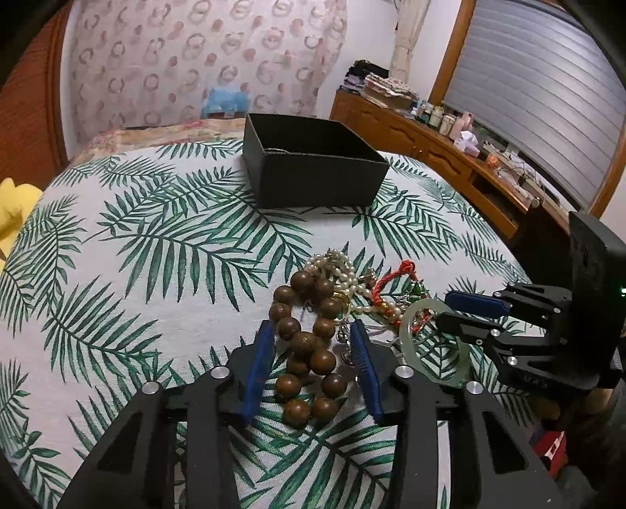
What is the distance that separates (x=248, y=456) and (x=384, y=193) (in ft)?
0.99

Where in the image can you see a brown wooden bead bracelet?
(309,352)

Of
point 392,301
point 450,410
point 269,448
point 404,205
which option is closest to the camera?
point 450,410

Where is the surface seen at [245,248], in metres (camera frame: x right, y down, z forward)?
(-0.051, -0.014, 0.179)

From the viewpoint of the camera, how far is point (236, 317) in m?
0.14

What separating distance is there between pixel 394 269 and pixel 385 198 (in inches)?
4.74

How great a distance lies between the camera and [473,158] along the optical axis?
1034mm

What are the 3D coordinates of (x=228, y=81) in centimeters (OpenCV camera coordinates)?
(-67.6, -147.9, 141.7)

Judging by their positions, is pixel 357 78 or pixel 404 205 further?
pixel 357 78

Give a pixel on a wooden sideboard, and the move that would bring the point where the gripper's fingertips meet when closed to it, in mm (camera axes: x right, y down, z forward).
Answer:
(450, 157), offset (765, -642, 948)

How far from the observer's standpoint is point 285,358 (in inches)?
5.20

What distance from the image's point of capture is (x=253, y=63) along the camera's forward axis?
1.38 meters

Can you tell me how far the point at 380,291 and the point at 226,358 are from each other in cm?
12.3

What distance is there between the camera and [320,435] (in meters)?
0.11

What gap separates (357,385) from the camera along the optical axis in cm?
12.9

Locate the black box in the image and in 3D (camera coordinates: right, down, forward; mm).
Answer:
(313, 172), at (1, -81, 198)

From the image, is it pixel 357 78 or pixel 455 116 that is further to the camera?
pixel 357 78

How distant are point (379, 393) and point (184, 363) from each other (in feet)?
0.34

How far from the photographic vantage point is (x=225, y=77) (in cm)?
138.2

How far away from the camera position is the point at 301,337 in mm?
119
